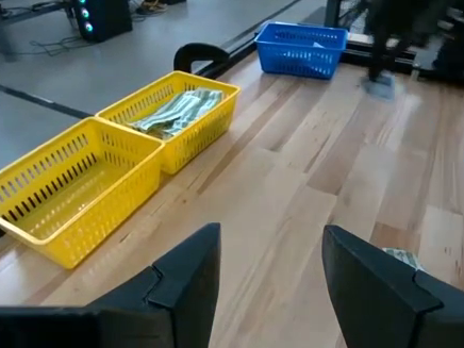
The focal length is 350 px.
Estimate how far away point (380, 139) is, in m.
0.47
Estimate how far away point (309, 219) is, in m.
0.35
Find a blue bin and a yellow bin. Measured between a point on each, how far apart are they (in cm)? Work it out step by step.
Blue bin: at (301, 49), depth ≈ 58.3 cm
Yellow bin: at (67, 193), depth ≈ 37.8 cm
Difference across the image ≈ 37.8 cm
Depth difference = 58.3 - 37.8 = 20.5 cm
Straight-line distance = √(difference across the image² + depth difference²) = √(37.8² + 20.5²) = 43.0 cm
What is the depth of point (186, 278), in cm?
7.0
